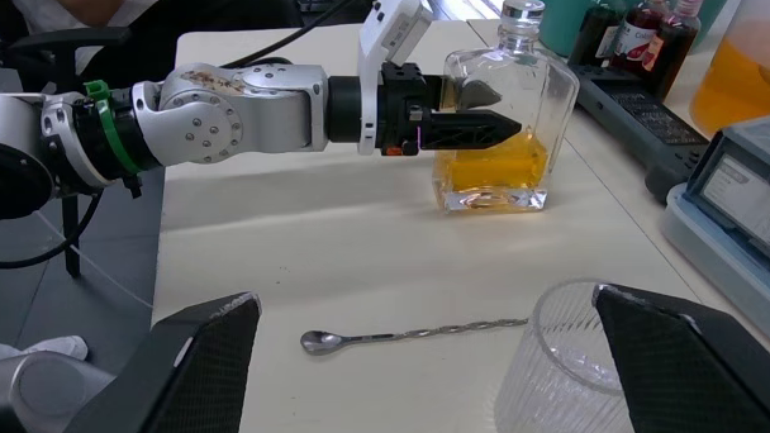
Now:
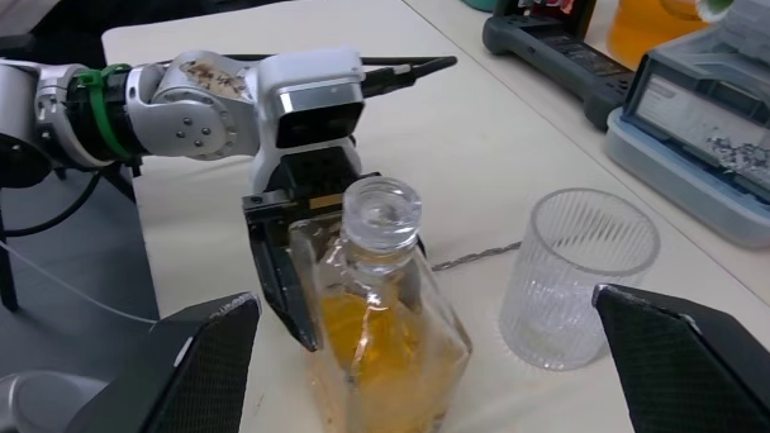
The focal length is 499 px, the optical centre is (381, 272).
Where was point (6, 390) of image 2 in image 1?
[12, 370]
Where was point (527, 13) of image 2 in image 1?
[605, 64]
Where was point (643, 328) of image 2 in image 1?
on the gripper
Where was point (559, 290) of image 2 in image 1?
[554, 393]
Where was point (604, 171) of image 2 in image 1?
[655, 250]
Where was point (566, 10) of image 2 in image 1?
[648, 67]
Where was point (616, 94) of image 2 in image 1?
[683, 167]
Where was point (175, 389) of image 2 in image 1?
on the gripper
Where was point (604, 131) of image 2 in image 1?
[663, 206]
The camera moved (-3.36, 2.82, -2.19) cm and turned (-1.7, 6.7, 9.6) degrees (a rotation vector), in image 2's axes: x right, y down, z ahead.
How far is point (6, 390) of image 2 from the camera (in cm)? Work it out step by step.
In image 1: (12, 370)
Lens distortion: small
With the camera's turn undone = (12, 370) rotated by (1.7, -6.7, -9.6) degrees = (-60, 434)
Shift in x = -60 − 6 = -66 px
Pixels from centre = -60 − 381 = -441 px
Depth = (focal length × move right − pixels from centre × move ahead) / shift = (499 × (-3.36) − (-441) × (-2.19)) / (-66) = (-1676.64 − 965.79) / (-66) = -2642.43 / (-66) = 40.0 cm
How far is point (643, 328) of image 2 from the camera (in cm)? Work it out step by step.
In image 1: it moves with the camera, so can't triangulate
Depth by eye ≈ 8.7 cm
